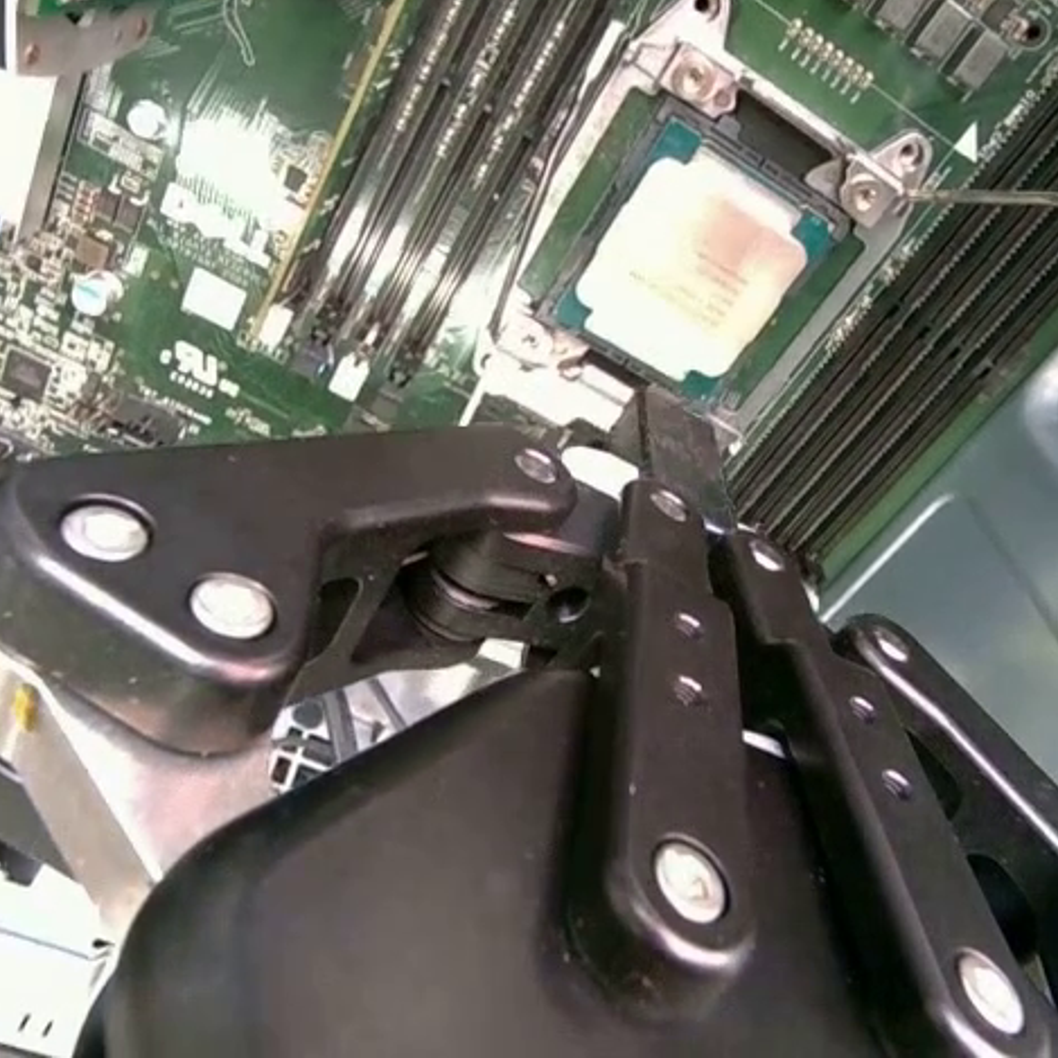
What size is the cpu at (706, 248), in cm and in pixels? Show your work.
Actual size ≈ 4.8 cm
Edge pixels: (635, 355), (753, 178)
Apparent size = sqrt((753 - 635)^2 + (355 - 178)^2) = 213 px
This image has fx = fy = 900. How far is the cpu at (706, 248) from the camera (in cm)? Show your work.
Depth = focal length * actual size / apparent size = 900 * 4.8 / 213 = 20.3 cm
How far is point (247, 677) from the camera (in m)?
0.07
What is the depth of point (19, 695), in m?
0.07
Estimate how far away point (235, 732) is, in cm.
7.0
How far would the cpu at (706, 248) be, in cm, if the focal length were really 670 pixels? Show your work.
Depth = focal length * actual size / apparent size = 670 * 4.8 / 213 = 15.1 cm
